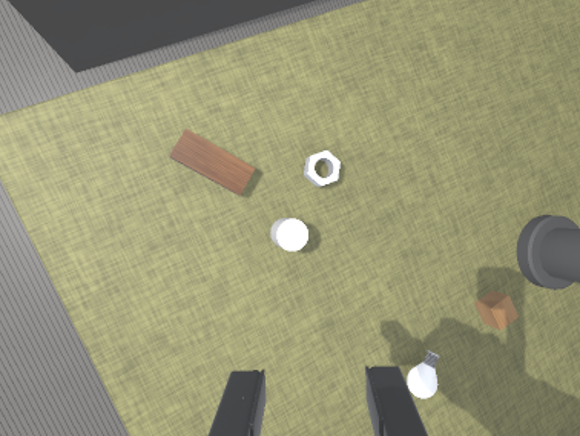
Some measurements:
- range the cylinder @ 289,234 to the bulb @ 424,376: 211 millimetres
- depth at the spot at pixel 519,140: 461 millimetres
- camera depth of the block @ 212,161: 368 millimetres
